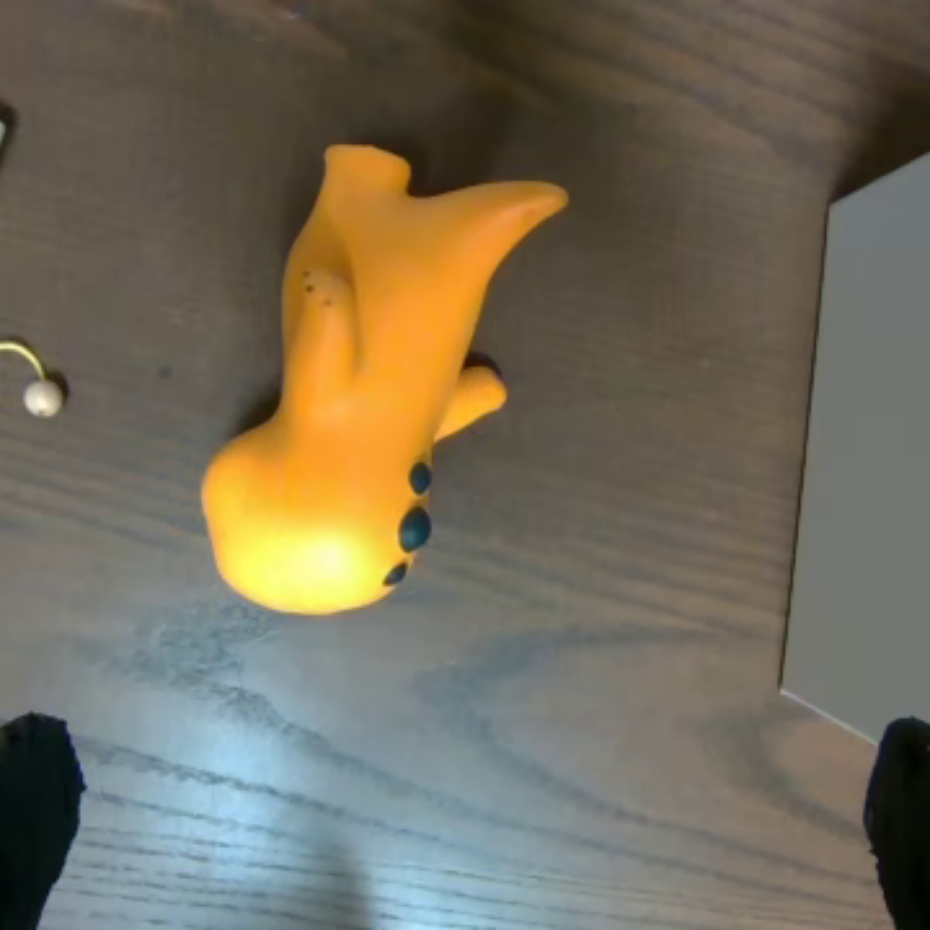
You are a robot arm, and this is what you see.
Projected onto the approach axis, the distance from the fingertips to the orange animal toy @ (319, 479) comes to 13.7 cm.
The eye @ (417, 520) is located 14.9 cm from the end effector's fingertips.
